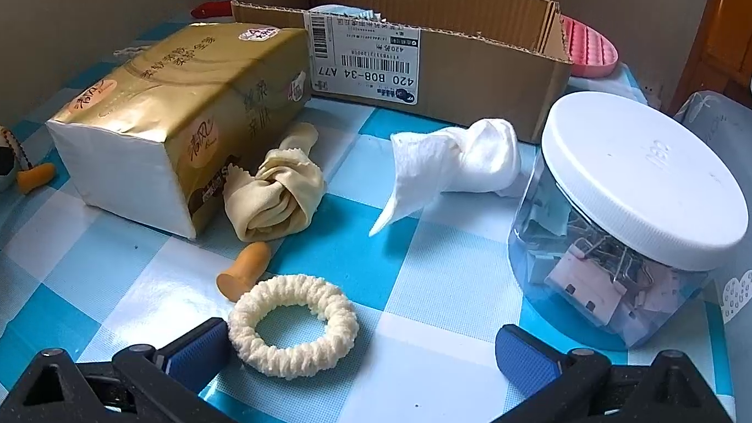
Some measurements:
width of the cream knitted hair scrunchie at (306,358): 46 millimetres
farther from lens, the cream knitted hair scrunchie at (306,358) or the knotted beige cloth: The knotted beige cloth
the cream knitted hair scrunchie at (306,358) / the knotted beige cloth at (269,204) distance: 68 millimetres
